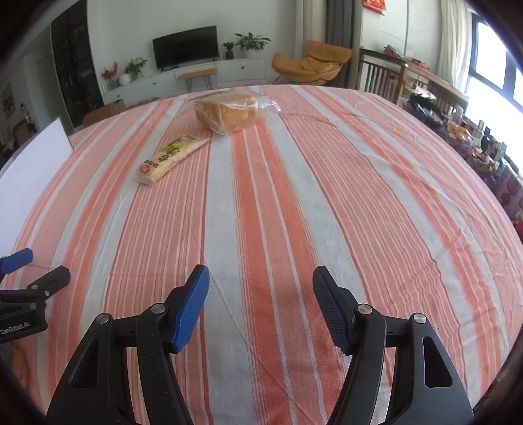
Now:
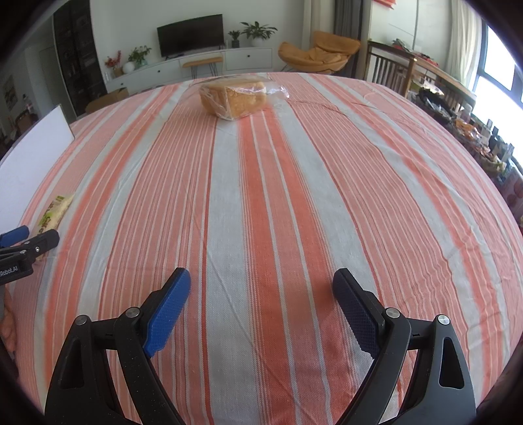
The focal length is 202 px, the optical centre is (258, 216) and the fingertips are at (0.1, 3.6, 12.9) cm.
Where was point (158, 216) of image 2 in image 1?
[157, 227]
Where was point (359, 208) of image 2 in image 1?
[346, 215]
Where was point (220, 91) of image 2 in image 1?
[214, 107]
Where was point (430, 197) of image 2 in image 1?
[418, 202]
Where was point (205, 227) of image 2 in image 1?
[202, 236]
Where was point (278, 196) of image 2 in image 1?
[270, 206]
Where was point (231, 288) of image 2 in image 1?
[226, 292]
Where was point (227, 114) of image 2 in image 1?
[221, 129]
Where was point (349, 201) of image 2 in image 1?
[336, 209]
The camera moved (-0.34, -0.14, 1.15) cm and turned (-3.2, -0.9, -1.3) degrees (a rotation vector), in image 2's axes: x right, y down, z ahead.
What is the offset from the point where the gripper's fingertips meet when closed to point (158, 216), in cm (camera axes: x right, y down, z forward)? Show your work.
In image 1: (157, 227)
Lens distortion: small
With the camera's turn undone = (157, 227) rotated by (3.2, 0.9, 1.3) degrees = (161, 213)
Parallax in x = 161 - 158 = 3 px, too small to triangulate
Depth by eye: about 14.9 cm
Right of the camera: about -8.2 cm
Down from the camera: about 0.0 cm
Offset = (right, down, depth) - fingertips = (-8.2, 0.0, 14.9) - (0.1, 3.6, 12.9) = (-8.3, -3.6, 2.0) cm
Between the fingers? no
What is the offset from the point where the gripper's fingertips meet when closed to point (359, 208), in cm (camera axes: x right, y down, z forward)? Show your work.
In image 1: (346, 215)
Lens distortion: small
With the camera's turn undone = (346, 215) rotated by (3.2, 0.9, 1.3) degrees = (350, 206)
Parallax in x = 350 - 359 = -9 px, too small to triangulate
Depth by eye: about 14.9 cm
Right of the camera: about 8.1 cm
Down from the camera: about -0.7 cm
Offset = (right, down, depth) - fingertips = (8.1, -0.7, 14.9) - (0.1, 3.6, 12.9) = (8.0, -4.3, 2.0) cm
Between the fingers? no
